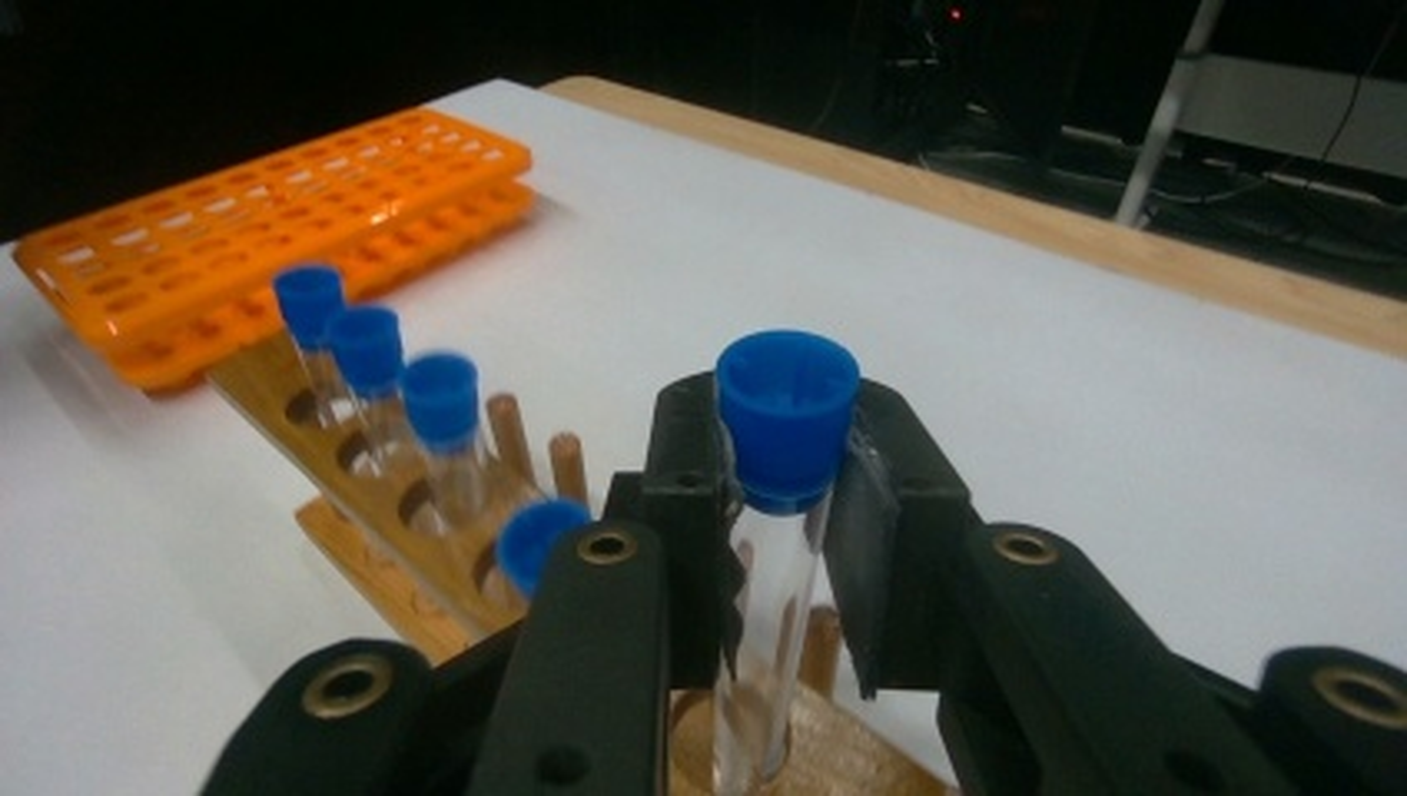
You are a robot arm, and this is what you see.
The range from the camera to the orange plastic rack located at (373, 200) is 0.392 metres.
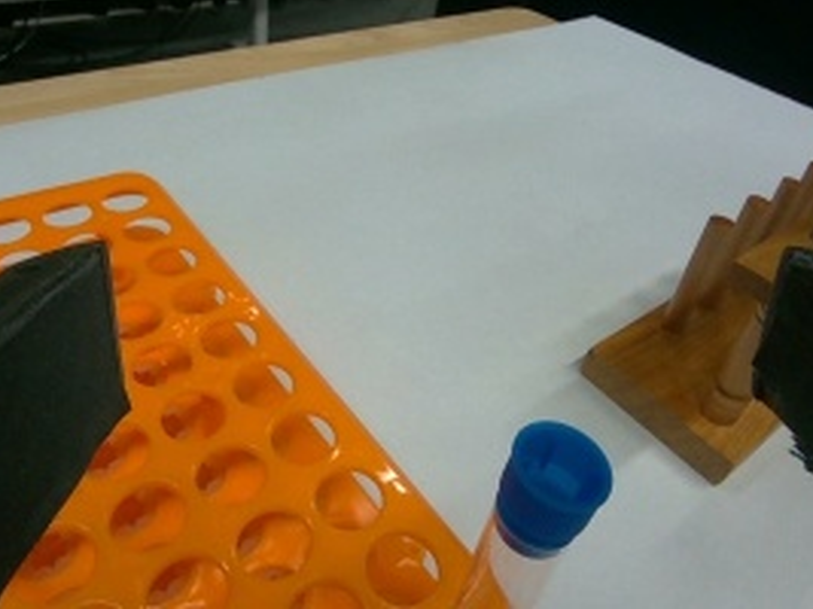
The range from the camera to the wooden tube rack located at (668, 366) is 0.275 metres.
